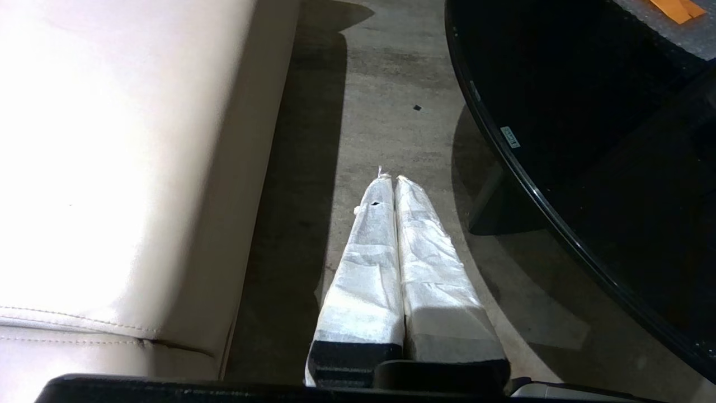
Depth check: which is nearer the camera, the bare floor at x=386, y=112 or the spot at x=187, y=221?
The spot at x=187, y=221
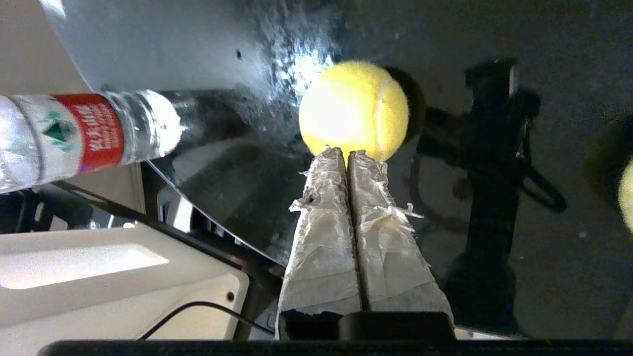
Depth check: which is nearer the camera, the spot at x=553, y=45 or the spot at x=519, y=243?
The spot at x=553, y=45
